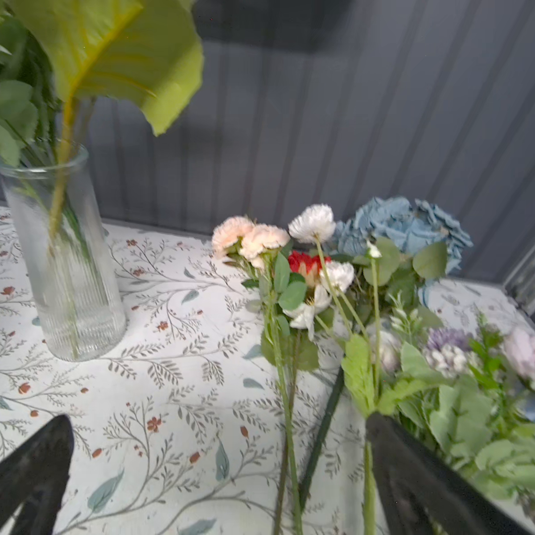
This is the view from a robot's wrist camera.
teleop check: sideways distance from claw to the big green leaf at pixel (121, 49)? left: 4.6 centimeters
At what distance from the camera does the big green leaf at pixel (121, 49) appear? ~14.2 centimeters
